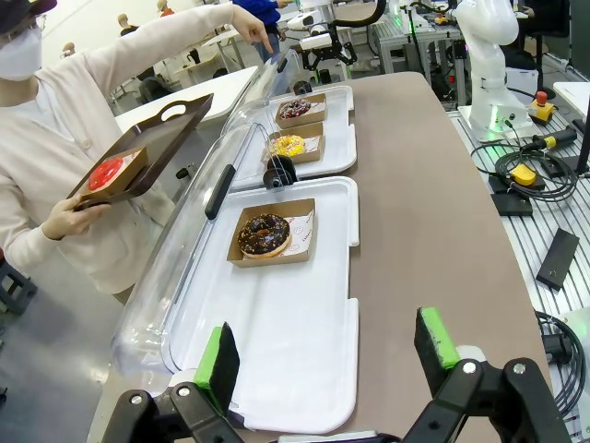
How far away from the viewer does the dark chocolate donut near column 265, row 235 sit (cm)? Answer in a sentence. The dark chocolate donut near column 265, row 235 sits about 56.2 cm away.
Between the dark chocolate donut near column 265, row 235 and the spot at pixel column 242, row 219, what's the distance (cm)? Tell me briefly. Looks like 7.8 cm.
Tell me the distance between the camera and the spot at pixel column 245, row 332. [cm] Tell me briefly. About 46.2 cm from the camera.
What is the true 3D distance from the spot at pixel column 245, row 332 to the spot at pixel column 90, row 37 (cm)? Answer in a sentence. They're about 485.9 cm apart.
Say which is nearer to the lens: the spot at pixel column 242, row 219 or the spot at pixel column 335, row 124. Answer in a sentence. The spot at pixel column 242, row 219 is closest.
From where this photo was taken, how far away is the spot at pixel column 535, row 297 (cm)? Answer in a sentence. It's about 50.0 cm away.
